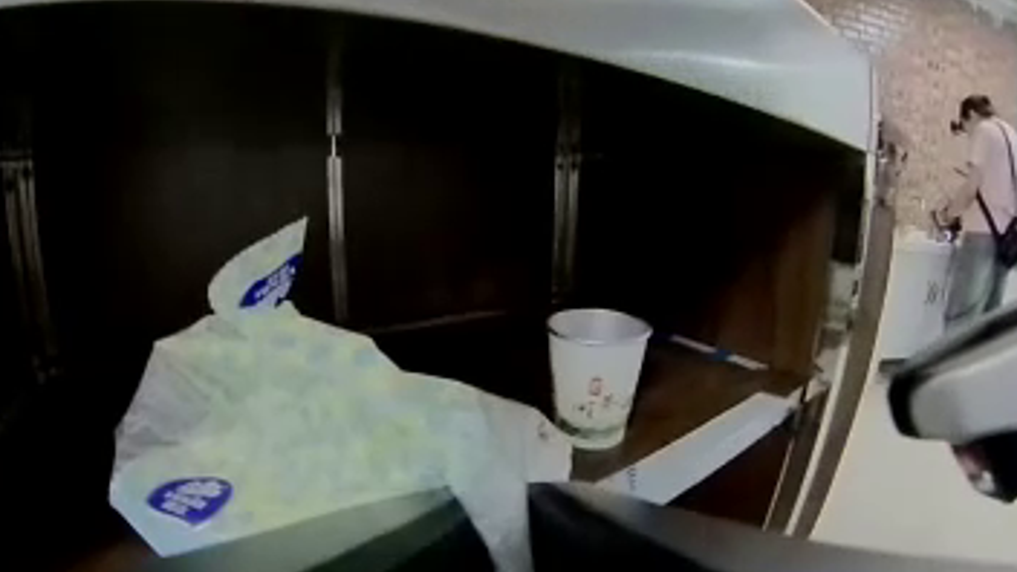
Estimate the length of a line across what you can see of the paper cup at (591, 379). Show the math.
Real size ≈ 5.8 cm
Edge pixels: (553, 379), (637, 379)
Size in the image = 637 - 553 = 84 px
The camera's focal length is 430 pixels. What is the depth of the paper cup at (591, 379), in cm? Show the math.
Depth = focal length · real size / size in the image = 430 · 5.8 / 84 = 29.7 cm
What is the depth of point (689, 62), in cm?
17.1
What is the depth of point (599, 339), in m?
0.32
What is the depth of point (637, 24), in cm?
14.9
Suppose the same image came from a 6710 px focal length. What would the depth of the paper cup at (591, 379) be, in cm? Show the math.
Depth = focal length · real size / size in the image = 6710 · 5.8 / 84 = 463.3 cm
